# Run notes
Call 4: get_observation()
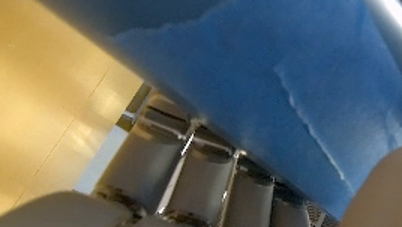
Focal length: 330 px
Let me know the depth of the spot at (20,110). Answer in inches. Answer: 13.7
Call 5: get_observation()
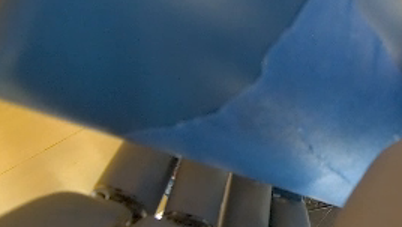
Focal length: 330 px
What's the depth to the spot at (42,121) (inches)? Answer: 18.3
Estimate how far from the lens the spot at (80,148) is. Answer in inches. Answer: 26.4
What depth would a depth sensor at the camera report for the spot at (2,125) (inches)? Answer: 16.2
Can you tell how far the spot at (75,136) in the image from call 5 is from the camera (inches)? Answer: 23.5
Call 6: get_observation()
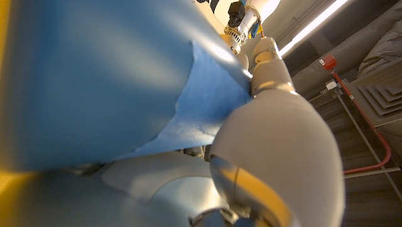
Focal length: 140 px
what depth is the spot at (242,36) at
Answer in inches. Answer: 12.5
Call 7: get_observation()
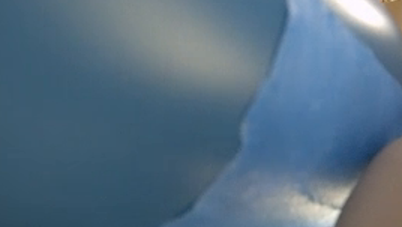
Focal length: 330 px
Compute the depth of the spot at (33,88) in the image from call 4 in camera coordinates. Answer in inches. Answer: 13.5
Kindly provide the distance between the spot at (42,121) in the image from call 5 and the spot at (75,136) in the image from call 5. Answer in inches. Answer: 5.2
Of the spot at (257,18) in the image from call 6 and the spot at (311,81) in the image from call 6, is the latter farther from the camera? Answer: yes
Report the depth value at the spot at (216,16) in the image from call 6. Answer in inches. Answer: 135.9
